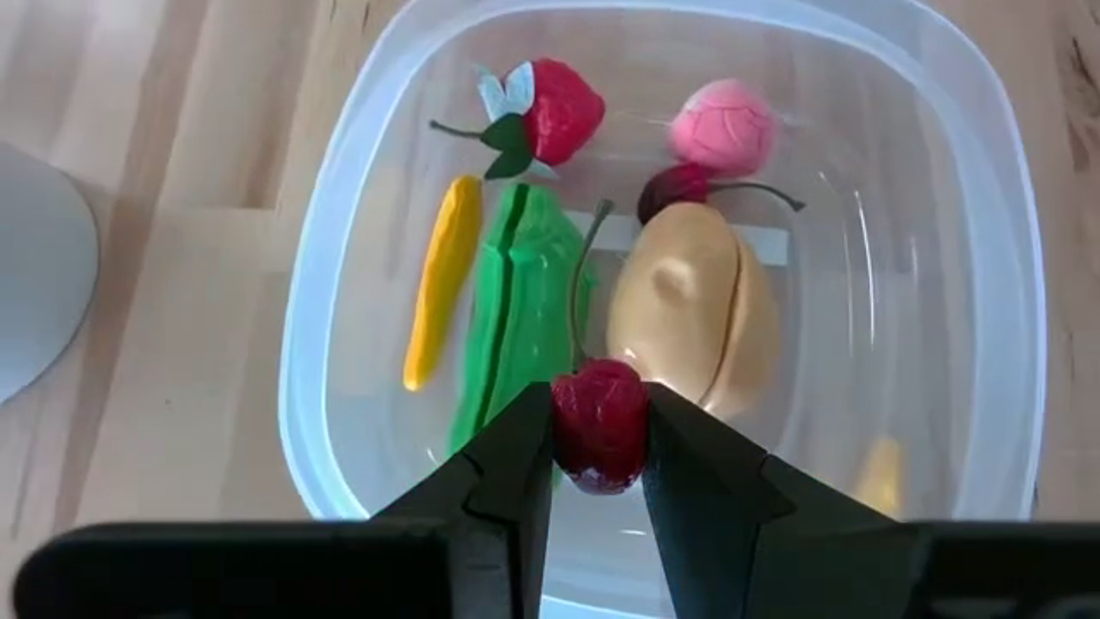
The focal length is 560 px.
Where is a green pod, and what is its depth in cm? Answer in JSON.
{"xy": [528, 255], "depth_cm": 14.8}
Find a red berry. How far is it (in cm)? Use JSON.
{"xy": [602, 401], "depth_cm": 9.3}
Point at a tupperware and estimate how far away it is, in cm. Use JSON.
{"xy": [903, 263], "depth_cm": 17.7}
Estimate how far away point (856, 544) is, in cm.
4.4
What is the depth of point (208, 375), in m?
0.18
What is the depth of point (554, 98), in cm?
16.4
